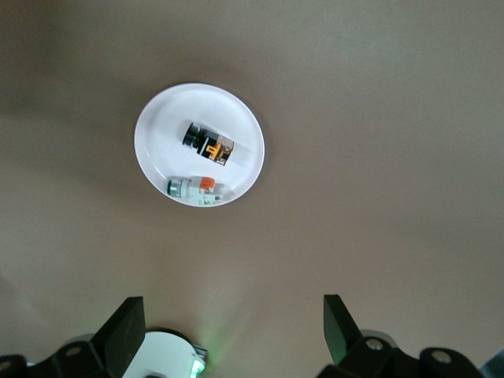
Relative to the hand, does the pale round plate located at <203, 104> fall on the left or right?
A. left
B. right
A

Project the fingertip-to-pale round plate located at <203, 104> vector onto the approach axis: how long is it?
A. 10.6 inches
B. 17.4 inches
A

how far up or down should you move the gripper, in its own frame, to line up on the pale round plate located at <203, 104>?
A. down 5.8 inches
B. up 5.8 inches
B

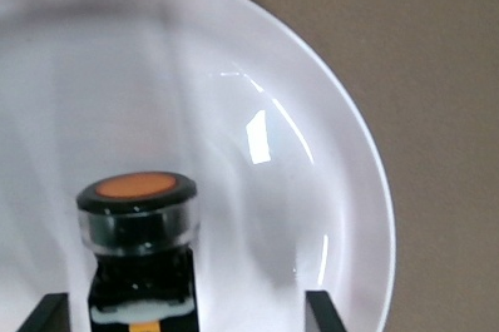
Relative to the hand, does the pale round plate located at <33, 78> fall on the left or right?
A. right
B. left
B

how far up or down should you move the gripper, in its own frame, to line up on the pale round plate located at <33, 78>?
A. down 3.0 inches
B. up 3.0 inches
B

